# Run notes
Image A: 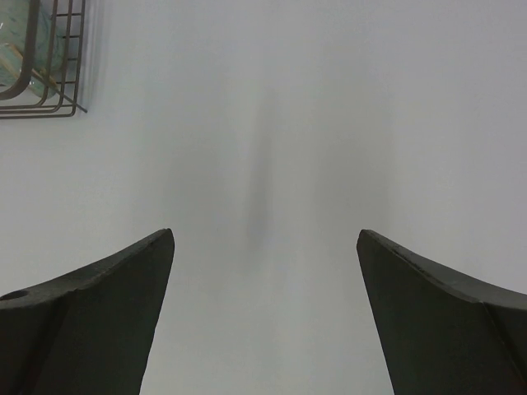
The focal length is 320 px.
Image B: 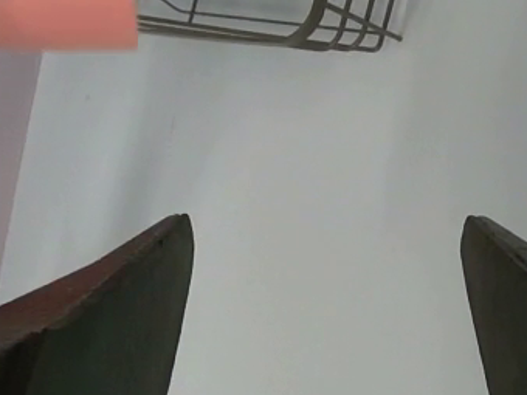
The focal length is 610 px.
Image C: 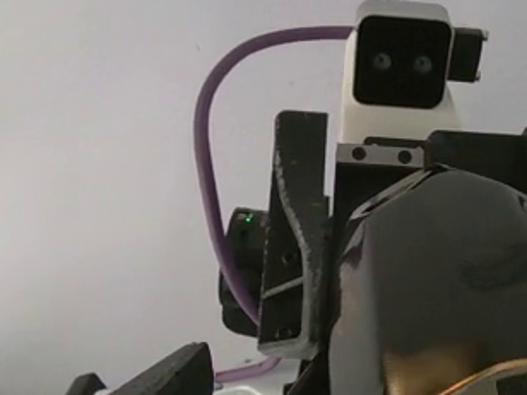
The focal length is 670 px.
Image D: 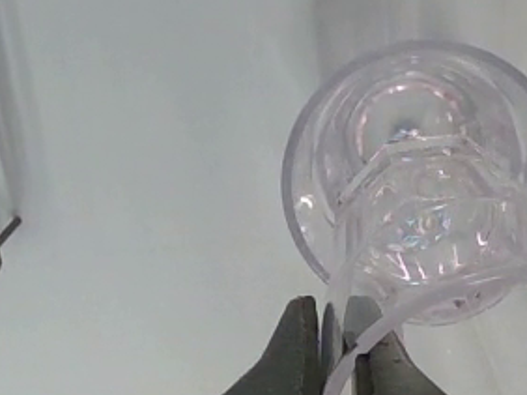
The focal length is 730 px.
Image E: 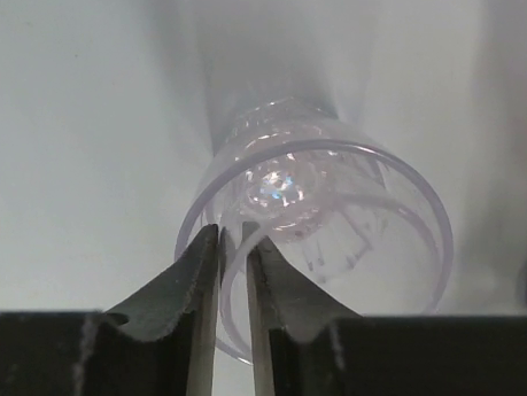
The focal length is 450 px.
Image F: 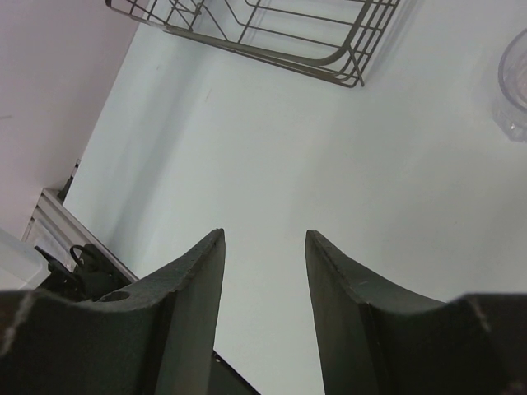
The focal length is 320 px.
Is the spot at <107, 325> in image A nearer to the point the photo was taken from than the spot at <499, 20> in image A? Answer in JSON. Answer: {"answer": true}
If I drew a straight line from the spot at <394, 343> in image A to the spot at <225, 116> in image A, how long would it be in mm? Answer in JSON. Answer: {"answer_mm": 323}
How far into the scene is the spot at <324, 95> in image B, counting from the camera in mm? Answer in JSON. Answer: {"answer_mm": 440}
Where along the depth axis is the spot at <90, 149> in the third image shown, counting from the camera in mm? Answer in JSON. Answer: {"answer_mm": 738}
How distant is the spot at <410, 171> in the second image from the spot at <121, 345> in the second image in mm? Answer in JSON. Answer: {"answer_mm": 311}
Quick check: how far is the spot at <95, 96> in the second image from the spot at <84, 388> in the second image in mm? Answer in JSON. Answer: {"answer_mm": 578}
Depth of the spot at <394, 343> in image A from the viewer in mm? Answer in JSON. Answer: {"answer_mm": 109}
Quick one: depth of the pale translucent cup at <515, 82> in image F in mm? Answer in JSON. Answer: {"answer_mm": 308}
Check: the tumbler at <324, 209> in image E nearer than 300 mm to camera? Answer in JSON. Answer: {"answer": true}
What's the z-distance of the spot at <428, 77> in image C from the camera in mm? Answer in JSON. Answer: {"answer_mm": 311}
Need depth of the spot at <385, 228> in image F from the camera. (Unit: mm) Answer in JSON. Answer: {"answer_mm": 347}
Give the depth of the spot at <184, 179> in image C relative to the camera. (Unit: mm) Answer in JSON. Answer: {"answer_mm": 738}
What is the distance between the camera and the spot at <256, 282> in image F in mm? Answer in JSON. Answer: {"answer_mm": 414}
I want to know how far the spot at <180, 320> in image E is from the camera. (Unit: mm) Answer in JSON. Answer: {"answer_mm": 74}
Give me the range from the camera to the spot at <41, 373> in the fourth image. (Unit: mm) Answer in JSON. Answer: {"answer_mm": 348}
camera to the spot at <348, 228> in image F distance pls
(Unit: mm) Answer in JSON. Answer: {"answer_mm": 367}
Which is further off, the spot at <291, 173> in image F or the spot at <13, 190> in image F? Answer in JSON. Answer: {"answer": "spot at <13, 190> in image F"}
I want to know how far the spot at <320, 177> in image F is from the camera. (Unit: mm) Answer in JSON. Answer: {"answer_mm": 392}
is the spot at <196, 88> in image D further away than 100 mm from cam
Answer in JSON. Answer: {"answer": true}
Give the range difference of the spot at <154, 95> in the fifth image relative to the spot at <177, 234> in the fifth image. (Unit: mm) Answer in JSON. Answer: {"answer_mm": -31}
